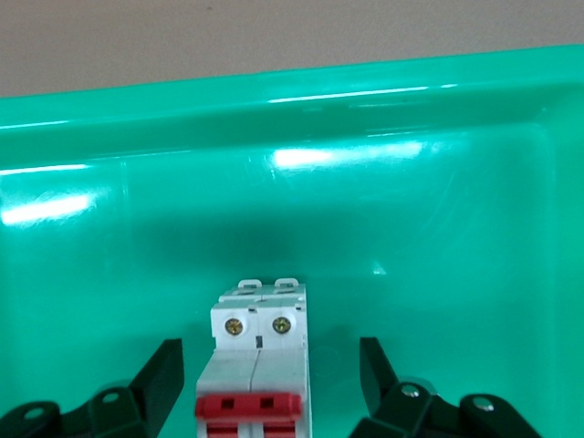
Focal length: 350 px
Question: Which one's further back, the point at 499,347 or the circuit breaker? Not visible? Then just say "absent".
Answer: point at 499,347

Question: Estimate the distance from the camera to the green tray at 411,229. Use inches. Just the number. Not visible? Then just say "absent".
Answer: 6.6

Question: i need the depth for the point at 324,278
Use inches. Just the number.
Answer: 6.8

